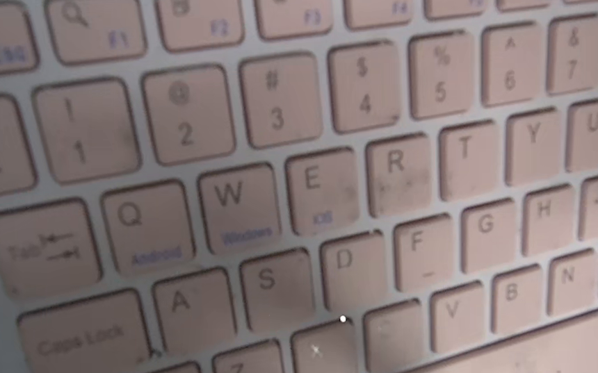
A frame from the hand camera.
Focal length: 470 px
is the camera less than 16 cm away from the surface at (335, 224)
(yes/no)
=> yes
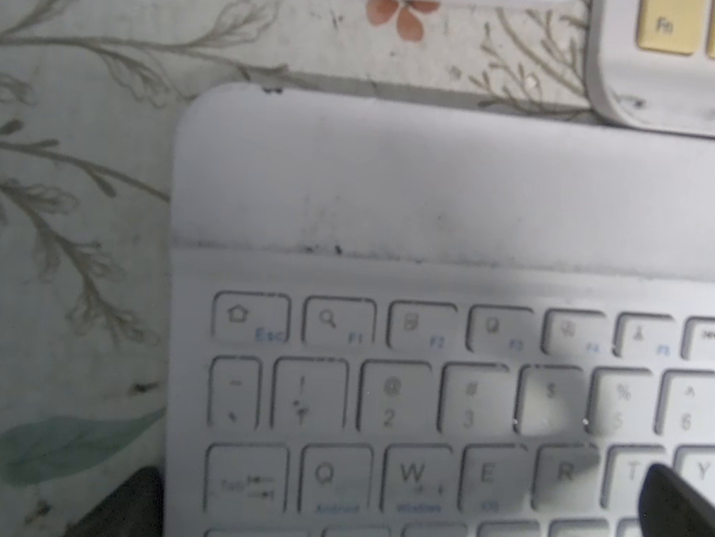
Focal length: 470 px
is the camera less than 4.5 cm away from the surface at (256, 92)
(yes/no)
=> no
